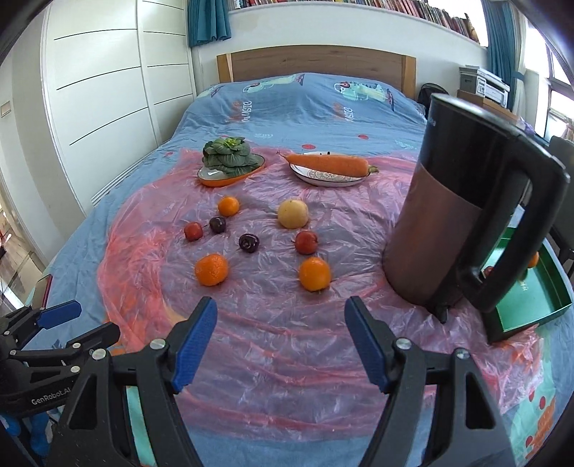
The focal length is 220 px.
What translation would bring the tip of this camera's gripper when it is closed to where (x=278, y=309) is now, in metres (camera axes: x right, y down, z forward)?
(-0.003, 0.043, 0.119)

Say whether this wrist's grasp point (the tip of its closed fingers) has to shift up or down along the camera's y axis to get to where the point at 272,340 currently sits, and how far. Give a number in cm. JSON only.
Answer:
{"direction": "down", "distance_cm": 6.9}

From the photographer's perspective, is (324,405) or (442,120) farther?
(324,405)

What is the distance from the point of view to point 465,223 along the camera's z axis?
0.493 ft

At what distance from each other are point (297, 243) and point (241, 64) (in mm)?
1746

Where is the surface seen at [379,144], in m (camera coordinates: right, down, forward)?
(0.339, -0.331, 0.657)

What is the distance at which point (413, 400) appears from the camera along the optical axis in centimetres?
4.4

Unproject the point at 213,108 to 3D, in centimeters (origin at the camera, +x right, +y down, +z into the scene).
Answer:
(-37.1, -73.6, 103.1)

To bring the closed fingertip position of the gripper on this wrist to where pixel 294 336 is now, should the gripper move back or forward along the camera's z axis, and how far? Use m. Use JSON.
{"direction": "forward", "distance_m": 0.090}

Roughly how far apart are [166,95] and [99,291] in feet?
5.015

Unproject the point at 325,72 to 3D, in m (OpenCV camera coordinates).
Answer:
(0.337, -1.254, 1.266)

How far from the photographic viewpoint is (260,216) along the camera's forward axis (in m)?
0.380

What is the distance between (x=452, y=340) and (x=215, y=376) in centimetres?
26.8

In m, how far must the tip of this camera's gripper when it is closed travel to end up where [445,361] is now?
0.096

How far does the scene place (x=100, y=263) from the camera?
0.980 feet

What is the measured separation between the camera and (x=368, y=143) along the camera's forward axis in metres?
0.663

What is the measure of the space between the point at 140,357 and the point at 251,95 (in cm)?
128.2

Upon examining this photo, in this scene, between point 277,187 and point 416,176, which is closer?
point 416,176

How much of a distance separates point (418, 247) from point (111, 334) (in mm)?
307

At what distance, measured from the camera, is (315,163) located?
1.532ft

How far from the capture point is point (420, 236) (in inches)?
8.02

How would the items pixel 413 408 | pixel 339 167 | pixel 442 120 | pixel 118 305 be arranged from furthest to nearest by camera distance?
pixel 339 167 > pixel 118 305 > pixel 442 120 > pixel 413 408

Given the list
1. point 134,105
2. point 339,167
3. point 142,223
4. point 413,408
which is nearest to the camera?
point 413,408

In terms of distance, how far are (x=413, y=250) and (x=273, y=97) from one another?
109.9 cm

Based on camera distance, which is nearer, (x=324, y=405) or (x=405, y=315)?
(x=324, y=405)

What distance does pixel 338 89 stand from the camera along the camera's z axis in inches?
39.11

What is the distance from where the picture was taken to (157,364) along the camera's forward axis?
2.42 inches
